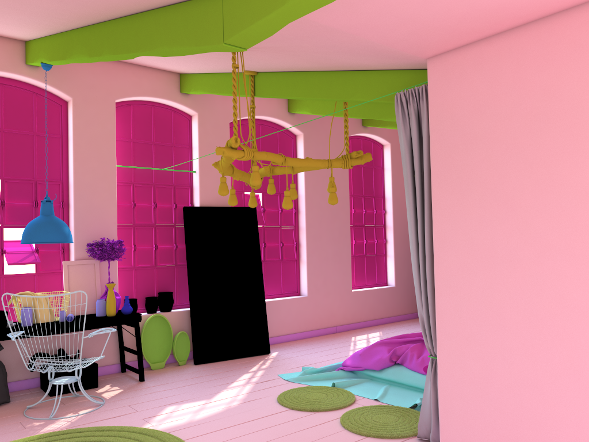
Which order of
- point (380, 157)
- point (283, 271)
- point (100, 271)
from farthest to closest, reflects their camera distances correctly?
point (380, 157) > point (283, 271) > point (100, 271)

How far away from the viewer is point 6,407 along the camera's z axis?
5286mm

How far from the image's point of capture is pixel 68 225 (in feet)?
21.5

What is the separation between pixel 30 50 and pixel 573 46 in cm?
565

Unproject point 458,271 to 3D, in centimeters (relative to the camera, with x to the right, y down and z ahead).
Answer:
(112, 31, 348)

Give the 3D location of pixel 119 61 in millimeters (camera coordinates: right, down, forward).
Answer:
(-2349, -2220, 6841)

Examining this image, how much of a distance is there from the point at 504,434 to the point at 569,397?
1.67ft

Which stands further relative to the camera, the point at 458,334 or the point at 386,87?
the point at 386,87

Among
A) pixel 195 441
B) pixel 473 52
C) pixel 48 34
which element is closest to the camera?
pixel 473 52

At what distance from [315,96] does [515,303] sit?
9.44 ft

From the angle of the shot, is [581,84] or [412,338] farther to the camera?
[412,338]

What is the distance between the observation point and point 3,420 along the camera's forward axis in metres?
4.87

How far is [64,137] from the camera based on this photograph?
6.55 metres

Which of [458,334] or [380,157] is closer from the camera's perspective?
[458,334]

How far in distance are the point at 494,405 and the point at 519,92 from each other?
6.51 feet

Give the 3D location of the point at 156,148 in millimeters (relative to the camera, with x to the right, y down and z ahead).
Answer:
(-1996, -1135, 7361)

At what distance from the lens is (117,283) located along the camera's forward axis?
670 cm

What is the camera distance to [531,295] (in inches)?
122

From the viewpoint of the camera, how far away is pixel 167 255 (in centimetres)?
739

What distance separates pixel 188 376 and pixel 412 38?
4.82m

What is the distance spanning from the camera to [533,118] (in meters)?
3.08

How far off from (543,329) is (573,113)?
1.27 m

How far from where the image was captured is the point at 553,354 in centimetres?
299
